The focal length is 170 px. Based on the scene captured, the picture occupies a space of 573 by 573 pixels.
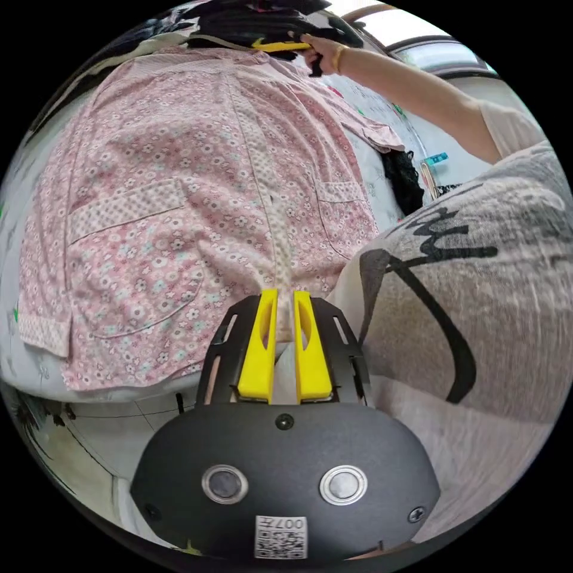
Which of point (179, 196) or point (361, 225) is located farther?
point (361, 225)

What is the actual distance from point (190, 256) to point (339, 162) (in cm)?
27.4

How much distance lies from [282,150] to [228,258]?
0.169m

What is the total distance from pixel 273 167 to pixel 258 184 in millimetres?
36

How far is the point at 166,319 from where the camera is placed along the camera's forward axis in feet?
0.427

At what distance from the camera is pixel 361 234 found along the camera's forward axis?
260 millimetres

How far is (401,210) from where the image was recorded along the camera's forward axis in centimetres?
38.1

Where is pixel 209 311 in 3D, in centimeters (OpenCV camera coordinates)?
(-8.0, 1.9, 15.5)

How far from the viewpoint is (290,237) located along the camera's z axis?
7.67 inches

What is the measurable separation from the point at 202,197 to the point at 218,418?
0.186m

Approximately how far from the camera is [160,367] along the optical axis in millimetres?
127

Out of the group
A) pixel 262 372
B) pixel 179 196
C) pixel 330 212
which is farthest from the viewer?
pixel 330 212

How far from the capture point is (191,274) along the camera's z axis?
0.147 m

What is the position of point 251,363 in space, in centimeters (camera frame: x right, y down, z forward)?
(-1.7, 3.2, 7.1)

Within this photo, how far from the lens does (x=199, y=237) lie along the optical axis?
148mm

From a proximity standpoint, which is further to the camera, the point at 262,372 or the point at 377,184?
the point at 377,184

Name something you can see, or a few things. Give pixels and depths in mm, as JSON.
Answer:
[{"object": "button placket", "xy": [281, 262], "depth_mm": 187}]

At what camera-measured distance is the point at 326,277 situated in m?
0.225
